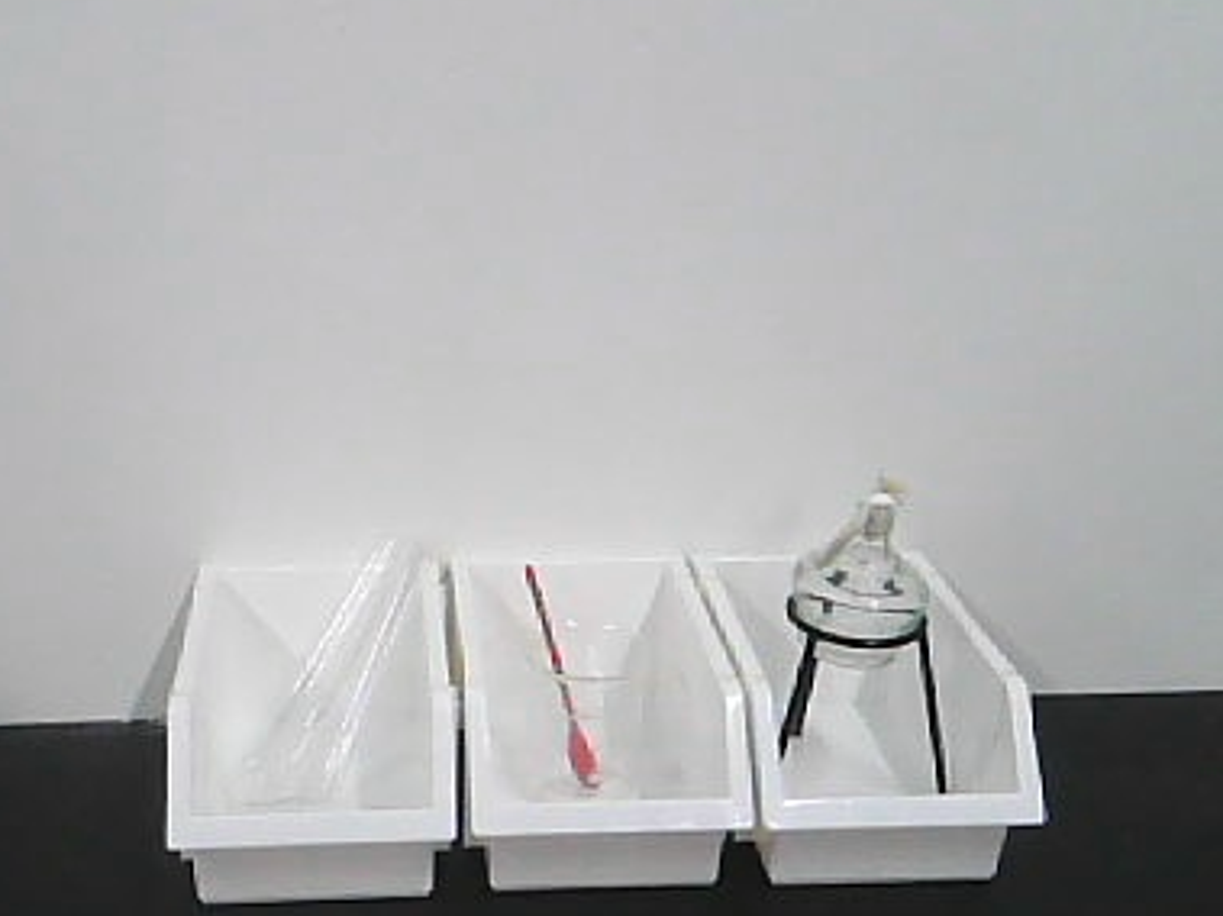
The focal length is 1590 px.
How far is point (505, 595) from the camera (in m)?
1.035
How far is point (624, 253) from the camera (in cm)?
96.0
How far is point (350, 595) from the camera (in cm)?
102.6
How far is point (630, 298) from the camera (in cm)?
97.3
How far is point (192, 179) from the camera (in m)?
0.924
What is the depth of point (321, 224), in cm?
94.3
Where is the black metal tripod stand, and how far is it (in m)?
(805, 669), 1.050 m
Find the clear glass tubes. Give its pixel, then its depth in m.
(301, 746), 1.011 m
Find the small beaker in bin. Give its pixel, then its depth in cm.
(601, 711), 99.8 cm
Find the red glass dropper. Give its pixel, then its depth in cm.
(582, 753), 98.8 cm
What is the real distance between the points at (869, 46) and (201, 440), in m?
0.462
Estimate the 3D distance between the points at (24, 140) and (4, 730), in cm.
38.3
